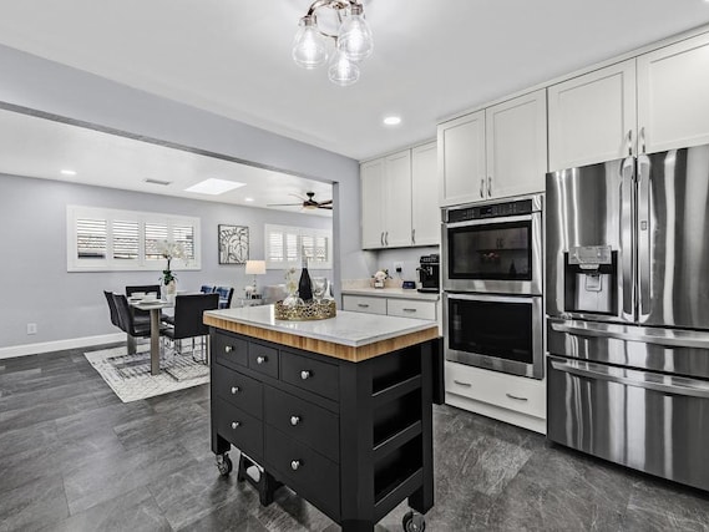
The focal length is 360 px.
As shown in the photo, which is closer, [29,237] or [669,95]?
[669,95]

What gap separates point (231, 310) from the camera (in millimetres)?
2245

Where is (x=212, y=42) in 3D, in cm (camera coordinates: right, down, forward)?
(-82, -128, 205)

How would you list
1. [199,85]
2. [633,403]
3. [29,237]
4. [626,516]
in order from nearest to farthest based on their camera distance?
[626,516] → [633,403] → [199,85] → [29,237]

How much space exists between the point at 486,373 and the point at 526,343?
0.42 meters

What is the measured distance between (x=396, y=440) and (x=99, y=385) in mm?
3630

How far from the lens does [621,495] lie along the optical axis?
6.39ft

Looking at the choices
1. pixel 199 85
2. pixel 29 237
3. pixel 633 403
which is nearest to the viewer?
pixel 633 403

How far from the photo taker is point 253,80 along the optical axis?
246 cm

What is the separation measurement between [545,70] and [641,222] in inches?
46.0

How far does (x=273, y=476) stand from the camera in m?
1.78

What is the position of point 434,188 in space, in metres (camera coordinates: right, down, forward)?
(0.80, -0.78, 3.65)

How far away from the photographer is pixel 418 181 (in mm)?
3773

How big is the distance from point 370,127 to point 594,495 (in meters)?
3.07

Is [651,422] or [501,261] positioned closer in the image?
[651,422]

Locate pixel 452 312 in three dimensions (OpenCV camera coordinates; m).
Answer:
(0.83, 0.39, 3.06)

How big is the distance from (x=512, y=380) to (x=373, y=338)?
181cm

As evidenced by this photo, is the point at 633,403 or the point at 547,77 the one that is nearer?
the point at 633,403

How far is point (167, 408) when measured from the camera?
123 inches

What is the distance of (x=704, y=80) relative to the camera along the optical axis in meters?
1.98

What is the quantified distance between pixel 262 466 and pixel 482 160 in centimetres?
260

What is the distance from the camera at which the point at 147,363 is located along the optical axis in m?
4.54

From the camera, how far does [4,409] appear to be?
307 centimetres
